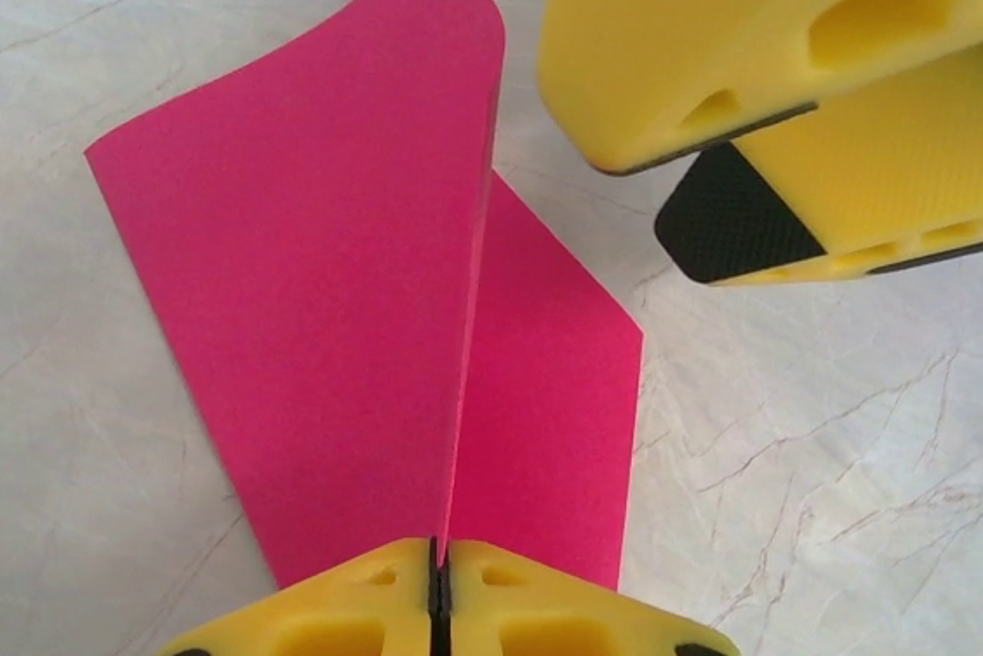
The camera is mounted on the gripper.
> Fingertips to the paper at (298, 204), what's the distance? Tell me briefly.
Distance from the claw tips to the paper at (298, 204) is estimated at 10.1 cm.
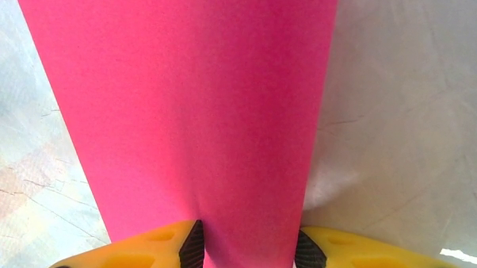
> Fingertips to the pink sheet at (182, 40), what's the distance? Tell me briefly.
Distance from the claw tips to the pink sheet at (182, 40) is estimated at 6.1 cm.
